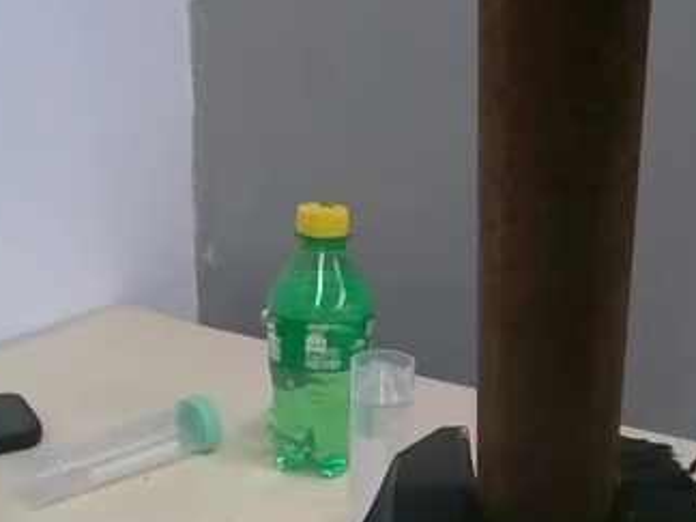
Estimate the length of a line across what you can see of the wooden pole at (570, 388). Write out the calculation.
Real span ≈ 1.2 cm
Edge pixels: (480, 388), (619, 389)
Span in pixels = √((619 - 480)² + (389 - 388)²) = 139 px
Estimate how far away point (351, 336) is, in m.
0.493
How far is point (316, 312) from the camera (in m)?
0.484
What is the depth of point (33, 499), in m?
0.473
